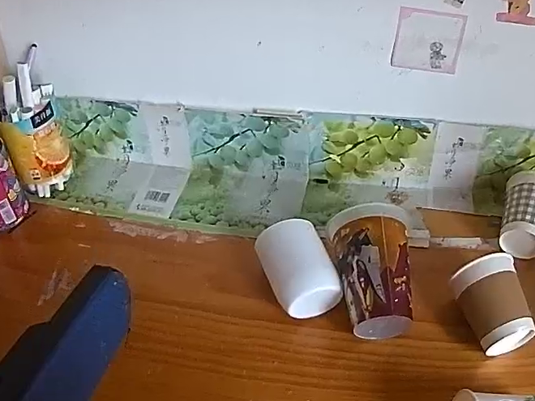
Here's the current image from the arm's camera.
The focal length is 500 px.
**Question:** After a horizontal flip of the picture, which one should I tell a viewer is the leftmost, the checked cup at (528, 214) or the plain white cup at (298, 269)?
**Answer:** The checked cup

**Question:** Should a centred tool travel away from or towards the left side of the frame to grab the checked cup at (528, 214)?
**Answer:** Away from

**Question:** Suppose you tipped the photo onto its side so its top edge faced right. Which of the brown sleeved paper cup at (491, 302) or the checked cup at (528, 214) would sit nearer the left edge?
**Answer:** The brown sleeved paper cup

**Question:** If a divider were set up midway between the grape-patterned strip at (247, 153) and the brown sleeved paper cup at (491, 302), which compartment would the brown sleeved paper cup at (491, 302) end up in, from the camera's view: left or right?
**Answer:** Right

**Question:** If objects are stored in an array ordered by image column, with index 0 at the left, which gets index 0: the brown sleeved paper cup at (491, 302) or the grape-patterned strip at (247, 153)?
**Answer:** The grape-patterned strip

